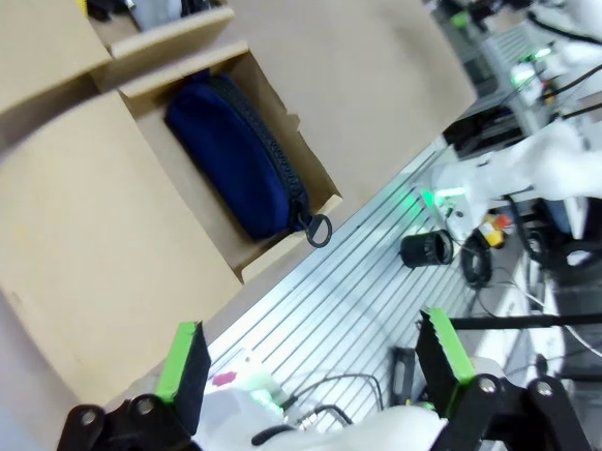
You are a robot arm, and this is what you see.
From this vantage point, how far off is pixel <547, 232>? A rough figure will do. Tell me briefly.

In camera coordinates, pixel <547, 232> has a depth of 2.22 m.

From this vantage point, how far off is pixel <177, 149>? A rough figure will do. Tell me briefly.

In camera coordinates, pixel <177, 149> has a depth of 0.45 m.

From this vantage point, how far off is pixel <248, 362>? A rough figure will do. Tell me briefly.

In camera coordinates, pixel <248, 362> has a depth of 0.61 m.

